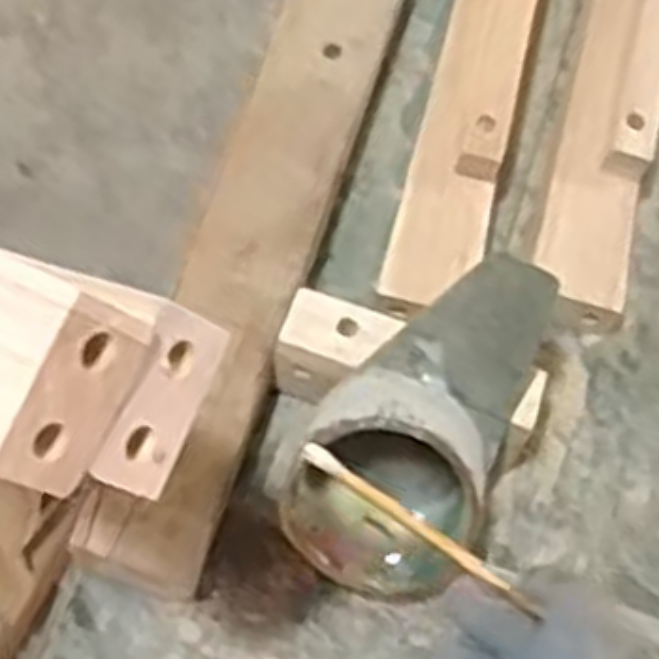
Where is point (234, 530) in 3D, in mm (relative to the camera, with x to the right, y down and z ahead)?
(-44, 93, 581)

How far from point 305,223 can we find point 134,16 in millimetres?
1203

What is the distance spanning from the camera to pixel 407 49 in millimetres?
713

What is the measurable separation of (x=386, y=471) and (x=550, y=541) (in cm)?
8.7

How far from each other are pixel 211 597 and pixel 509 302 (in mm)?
188

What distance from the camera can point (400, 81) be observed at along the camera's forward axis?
700 millimetres

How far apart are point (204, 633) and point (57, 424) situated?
0.293m

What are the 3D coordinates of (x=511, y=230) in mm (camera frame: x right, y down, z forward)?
(93, -51, 671)

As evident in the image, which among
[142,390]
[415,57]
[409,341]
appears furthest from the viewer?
[415,57]

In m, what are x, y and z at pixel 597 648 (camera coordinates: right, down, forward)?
(0.075, 0.089, 0.356)

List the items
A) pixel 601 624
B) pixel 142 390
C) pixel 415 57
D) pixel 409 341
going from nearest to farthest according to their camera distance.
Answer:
pixel 142 390
pixel 601 624
pixel 409 341
pixel 415 57

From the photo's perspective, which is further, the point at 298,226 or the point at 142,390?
the point at 298,226

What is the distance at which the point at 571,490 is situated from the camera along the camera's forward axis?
61.3 cm

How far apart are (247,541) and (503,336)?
0.149 m

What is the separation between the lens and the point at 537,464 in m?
0.617

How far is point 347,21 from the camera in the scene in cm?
66.7

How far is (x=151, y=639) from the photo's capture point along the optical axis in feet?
1.837

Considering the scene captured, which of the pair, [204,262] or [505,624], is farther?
[204,262]

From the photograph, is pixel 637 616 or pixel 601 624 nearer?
pixel 601 624

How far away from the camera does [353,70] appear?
65.3cm

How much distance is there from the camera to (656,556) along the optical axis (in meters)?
0.601

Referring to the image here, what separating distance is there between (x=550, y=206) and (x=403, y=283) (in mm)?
88

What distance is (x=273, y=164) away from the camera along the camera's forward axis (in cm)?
62.9
